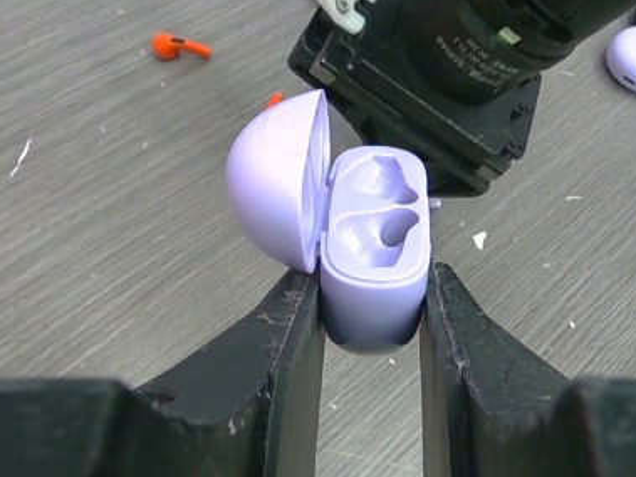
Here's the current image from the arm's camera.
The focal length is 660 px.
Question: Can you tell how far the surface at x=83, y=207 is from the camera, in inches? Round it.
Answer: approx. 13 inches

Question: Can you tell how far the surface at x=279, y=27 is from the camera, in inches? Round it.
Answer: approx. 16 inches

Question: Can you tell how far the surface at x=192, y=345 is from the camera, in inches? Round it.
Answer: approx. 12 inches

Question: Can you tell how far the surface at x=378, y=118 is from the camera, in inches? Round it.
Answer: approx. 10 inches

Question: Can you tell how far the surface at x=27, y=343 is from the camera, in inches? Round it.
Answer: approx. 12 inches

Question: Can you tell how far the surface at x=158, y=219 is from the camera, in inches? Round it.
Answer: approx. 13 inches

